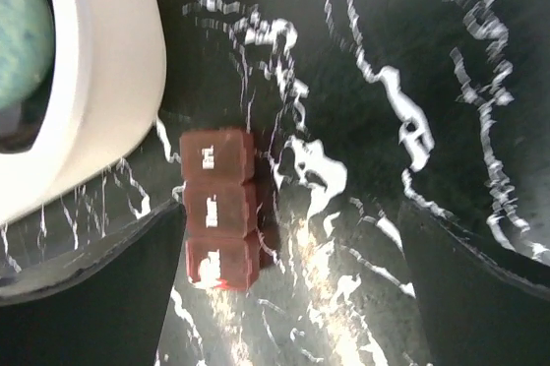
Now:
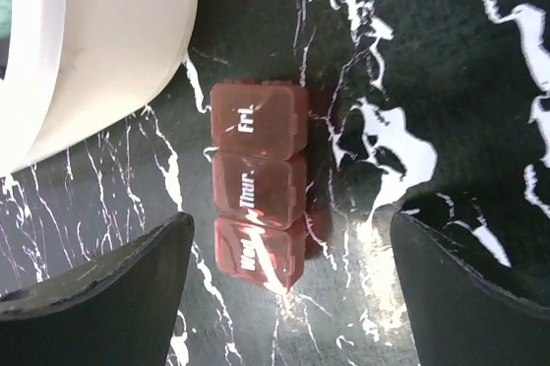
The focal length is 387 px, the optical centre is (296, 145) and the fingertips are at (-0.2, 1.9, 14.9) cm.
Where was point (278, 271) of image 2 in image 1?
[239, 272]
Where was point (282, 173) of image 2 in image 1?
[238, 193]
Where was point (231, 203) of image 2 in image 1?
[199, 224]
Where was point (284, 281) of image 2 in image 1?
[244, 281]
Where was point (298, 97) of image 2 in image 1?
[246, 138]
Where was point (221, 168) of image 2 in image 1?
[190, 198]
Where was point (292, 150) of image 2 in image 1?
[244, 176]
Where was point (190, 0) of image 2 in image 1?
[161, 76]
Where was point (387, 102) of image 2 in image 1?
[309, 137]
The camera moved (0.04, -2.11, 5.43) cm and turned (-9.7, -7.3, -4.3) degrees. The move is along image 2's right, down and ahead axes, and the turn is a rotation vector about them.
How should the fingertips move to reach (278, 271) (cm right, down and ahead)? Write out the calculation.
In image 1: (239, 272)
Lens distortion: small
Corrected for the turn = (239, 272) rotated by (9.7, 7.3, 4.3) degrees = (284, 199)
Disparity in y = 199 - 271 = -72 px
Pixels from centre = 199 - 145 = 54 px
Depth = (focal length * move down - pixels from centre * move ahead) / disparity = (387 * (-2.11) - 54 * 5.43) / (-72) = (-816.57 - 293.22) / (-72) = -1109.79 / (-72) = 15.4 cm
Right of the camera = (x - centre x) * depth / focal length = (278 - 296) * 15.4 / 387 = -0.7 cm
Down from the camera = (y - centre y) * depth / focal length = (271 - 145) * 15.4 / 387 = 5.0 cm
From the fingertips = (right, down, depth) - fingertips = (-0.7, 5.0, 15.4) - (-0.2, 1.9, 14.9) = (-0.5, 3.1, 0.5) cm
Between the fingers? no
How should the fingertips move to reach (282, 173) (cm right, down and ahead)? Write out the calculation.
In image 1: (238, 193)
Lens distortion: small
Corrected for the turn = (238, 193) rotated by (9.7, 7.3, 4.3) degrees = (287, 124)
Disparity in y = 124 - 173 = -49 px
Pixels from centre = 124 - 145 = -21 px
Depth = (focal length * move down - pixels from centre * move ahead) / disparity = (387 * (-2.11) - (-21) * 5.43) / (-49) = (-816.57 - (-114.03)) / (-49) = -702.54 / (-49) = 14.3 cm
Right of the camera = (x - centre x) * depth / focal length = (282 - 296) * 14.3 / 387 = -0.5 cm
Down from the camera = (y - centre y) * depth / focal length = (173 - 145) * 14.3 / 387 = 1.0 cm
From the fingertips = (right, down, depth) - fingertips = (-0.5, 1.0, 14.3) - (-0.2, 1.9, 14.9) = (-0.3, -0.9, -0.6) cm
Between the fingers? maybe
